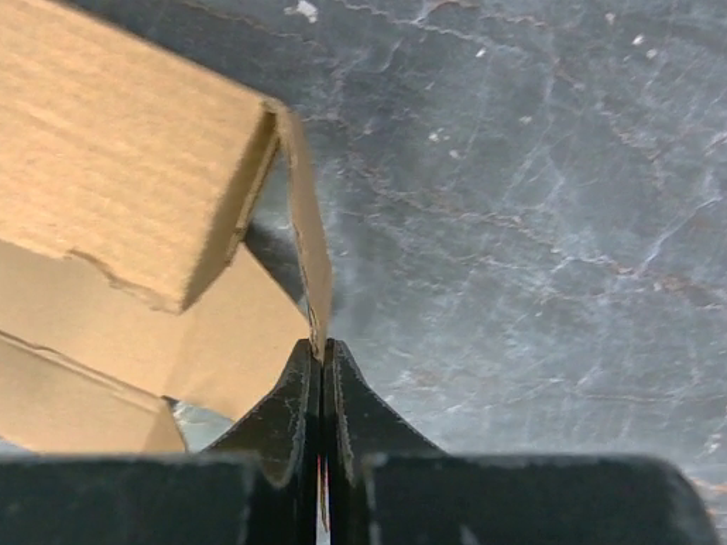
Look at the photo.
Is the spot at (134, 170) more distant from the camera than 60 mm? Yes.
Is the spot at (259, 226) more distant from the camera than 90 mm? Yes.
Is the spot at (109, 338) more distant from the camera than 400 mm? No.
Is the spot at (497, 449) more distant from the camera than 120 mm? Yes.
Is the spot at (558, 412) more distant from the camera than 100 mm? Yes.
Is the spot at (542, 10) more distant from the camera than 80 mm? Yes.
